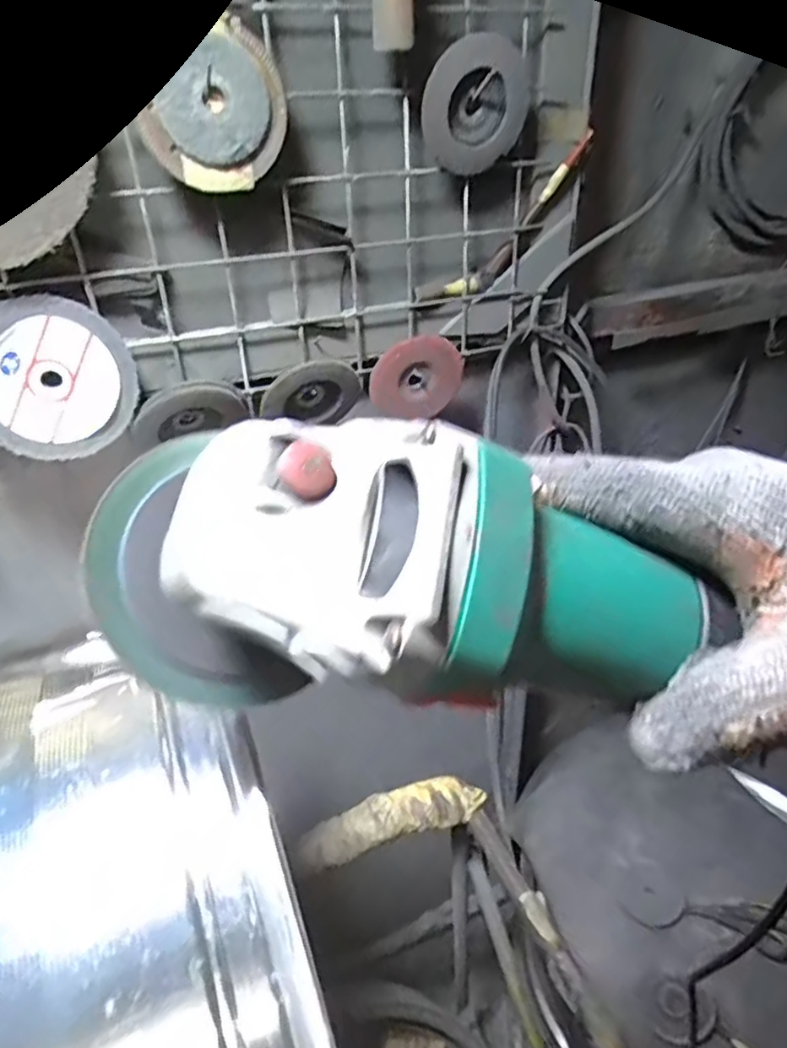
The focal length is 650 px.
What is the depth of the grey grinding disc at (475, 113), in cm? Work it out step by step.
Opposite edges: (475, 32), (475, 176)
True size ~ 11.9 cm
Size in the image = 176 - 32 = 144 px
Depth = focal length * true size / size in the image = 650 * 11.9 / 144 = 53.7 cm
